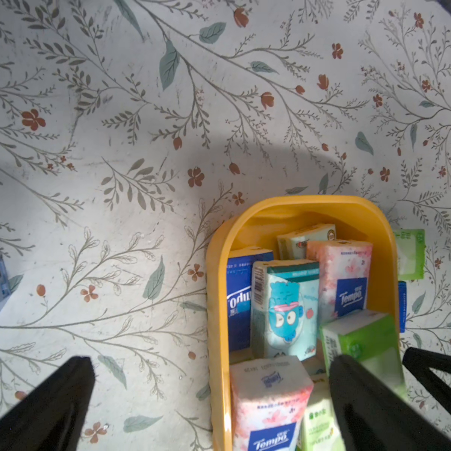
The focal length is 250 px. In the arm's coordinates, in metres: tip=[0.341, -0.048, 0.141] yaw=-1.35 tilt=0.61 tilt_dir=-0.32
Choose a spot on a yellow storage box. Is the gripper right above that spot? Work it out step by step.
Yellow storage box: pixel (276, 217)
Where the gripper would land: (157, 296)
Error right in the image ~ 0.110 m
Error up in the image ~ 0.064 m
Image right, in the arm's axes = (cos(yaw), sin(yaw)) = (cos(-1.35), sin(-1.35)) = (0.219, -0.976)
Image up, in the arm's axes = (-sin(yaw), cos(yaw)) = (0.976, 0.219)
Move = error right * image right + error up * image up = 0.110 * (0.219, -0.976) + 0.064 * (0.976, 0.219) = (0.087, -0.093) m
New position = tip + move = (0.341, -0.048) + (0.087, -0.093) = (0.428, -0.141) m
Distance to move = sqrt(0.087**2 + (-0.093)**2) = 0.127 m
Lined up (within 0.02 m)? 0.127 >= 0.02, so no
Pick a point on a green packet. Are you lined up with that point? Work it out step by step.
Green packet: pixel (409, 238)
Where the gripper would land: (157, 296)
Error right in the image ~ 0.259 m
Error up in the image ~ 0.042 m
Image right, in the arm's axes = (cos(yaw), sin(yaw)) = (cos(-1.35), sin(-1.35)) = (0.219, -0.976)
Image up, in the arm's axes = (-sin(yaw), cos(yaw)) = (0.976, 0.219)
Move = error right * image right + error up * image up = 0.259 * (0.219, -0.976) + 0.042 * (0.976, 0.219) = (0.098, -0.244) m
New position = tip + move = (0.341, -0.048) + (0.098, -0.244) = (0.439, -0.292) m
Distance to move = sqrt(0.098**2 + (-0.244)**2) = 0.263 m
Lined up (within 0.02 m)? 0.263 >= 0.02, so no
